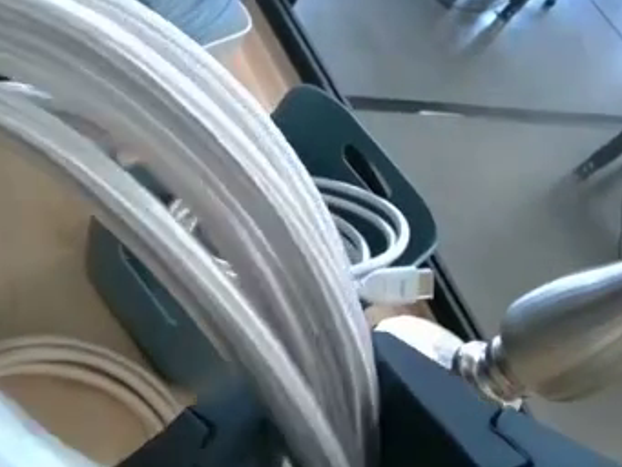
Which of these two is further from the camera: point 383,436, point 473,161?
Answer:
Point 473,161 is more distant.
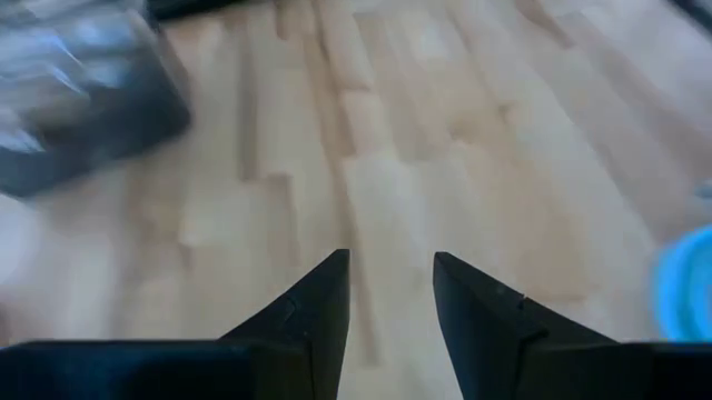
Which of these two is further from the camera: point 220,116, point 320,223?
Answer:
Point 220,116 is more distant.
